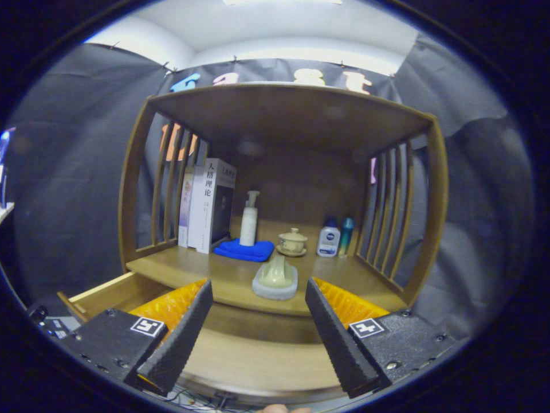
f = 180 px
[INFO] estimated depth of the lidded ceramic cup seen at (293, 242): 0.497 m
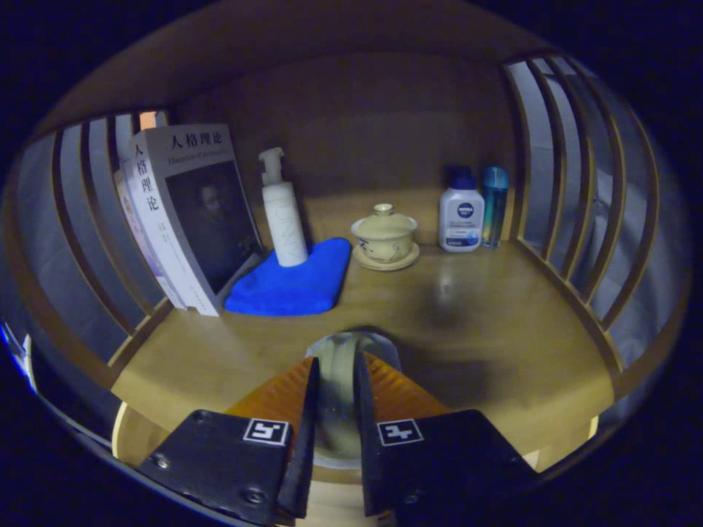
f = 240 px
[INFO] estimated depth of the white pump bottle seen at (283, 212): 0.311 m
